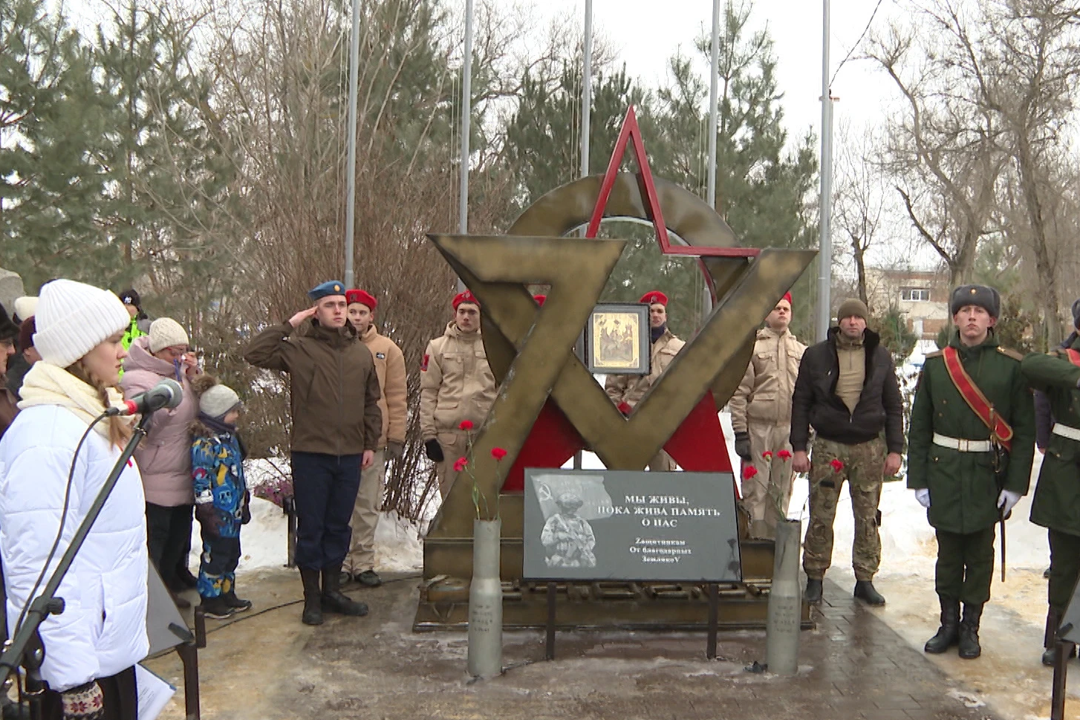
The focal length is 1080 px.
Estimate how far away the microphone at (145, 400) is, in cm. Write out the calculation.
Edges: (106, 410), (182, 394)
True size across the line of sight: about 18.6 cm
Size in pixels = sqrt((182 - 106)^2 + (410 - 394)^2) = 78 px
Depth = focal length * true size / size in pixels = 1080 * 18.6 / 78 = 257.5 cm
